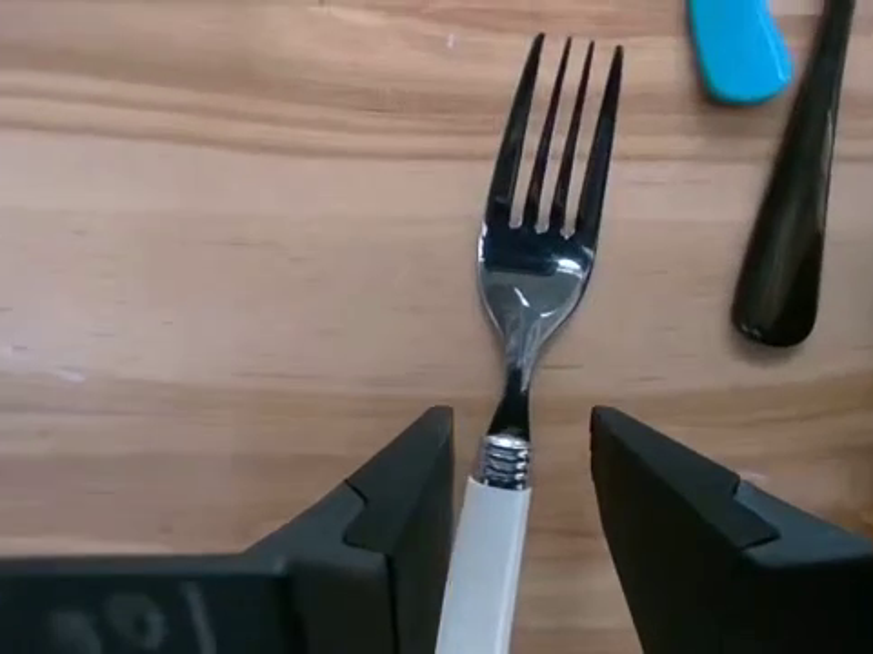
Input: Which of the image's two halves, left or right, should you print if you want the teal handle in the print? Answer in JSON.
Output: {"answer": "right"}
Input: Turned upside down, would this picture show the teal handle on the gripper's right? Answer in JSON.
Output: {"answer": "no"}
